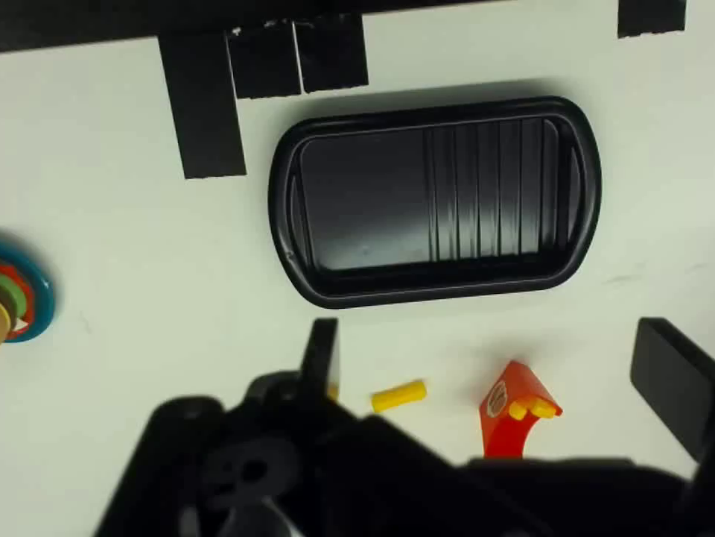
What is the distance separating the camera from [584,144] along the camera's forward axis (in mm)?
414

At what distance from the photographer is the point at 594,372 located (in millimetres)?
513

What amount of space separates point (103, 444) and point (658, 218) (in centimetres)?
55.8

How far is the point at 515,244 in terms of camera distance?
464 mm

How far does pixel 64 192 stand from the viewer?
1.489 feet

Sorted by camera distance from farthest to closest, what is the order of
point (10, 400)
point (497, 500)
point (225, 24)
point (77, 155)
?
point (10, 400) → point (77, 155) → point (225, 24) → point (497, 500)

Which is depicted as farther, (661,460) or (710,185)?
(661,460)

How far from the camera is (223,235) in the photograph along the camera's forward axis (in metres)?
0.466

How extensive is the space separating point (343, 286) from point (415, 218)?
8.4 centimetres

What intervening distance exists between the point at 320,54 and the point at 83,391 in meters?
0.376

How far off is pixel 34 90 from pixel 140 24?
0.098 meters

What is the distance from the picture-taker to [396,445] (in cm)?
9.1

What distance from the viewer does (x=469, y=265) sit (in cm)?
46.9

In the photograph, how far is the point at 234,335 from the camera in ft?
1.642

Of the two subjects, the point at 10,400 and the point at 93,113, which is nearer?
the point at 93,113

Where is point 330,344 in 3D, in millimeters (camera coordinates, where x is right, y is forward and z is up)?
(-7, 139, -19)

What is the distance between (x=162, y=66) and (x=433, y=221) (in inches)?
9.53

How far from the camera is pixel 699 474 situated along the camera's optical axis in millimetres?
82

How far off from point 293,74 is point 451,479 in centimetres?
38.6

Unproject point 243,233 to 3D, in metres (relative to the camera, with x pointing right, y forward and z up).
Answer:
(-0.096, 0.465, 0.030)

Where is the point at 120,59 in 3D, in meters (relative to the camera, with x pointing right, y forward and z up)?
(-0.177, 0.417, 0.156)

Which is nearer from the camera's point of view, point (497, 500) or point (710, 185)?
point (497, 500)

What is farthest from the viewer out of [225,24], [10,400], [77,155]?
[10,400]
